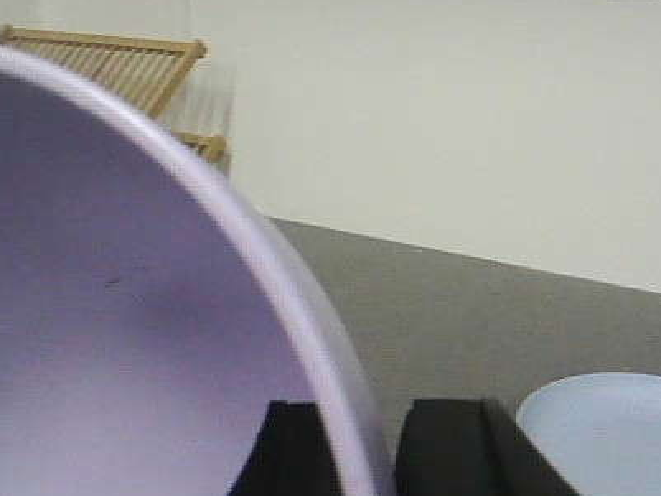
Q: Which of the spot at pixel (198,116) and the spot at pixel (401,48) is at the front, depth-wise? Return JSON.
A: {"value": "spot at pixel (401,48)"}
Q: Could you tell me how far apart the spot at pixel (490,264) and the spot at pixel (196,313) really are, in m? Return JSON.
A: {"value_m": 0.987}
Q: Check whether the spot at pixel (175,22) lies at a greater depth than the spot at pixel (605,70). Return JSON.
A: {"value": true}
Q: What's the camera's distance to the spot at pixel (196,313), in m? Return JSON.
A: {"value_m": 0.146}
Q: How far back from the lens is the spot at pixel (129,46), in m? Return JSON.
A: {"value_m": 1.277}
Q: Can you measure the spot at pixel (401,48) to the spot at pixel (129,46), in m? Return JSON.
A: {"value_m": 0.436}
Q: Find the distance between the spot at pixel (198,116) and the spot at pixel (605,70). Use m. Return JSON.
A: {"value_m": 0.664}
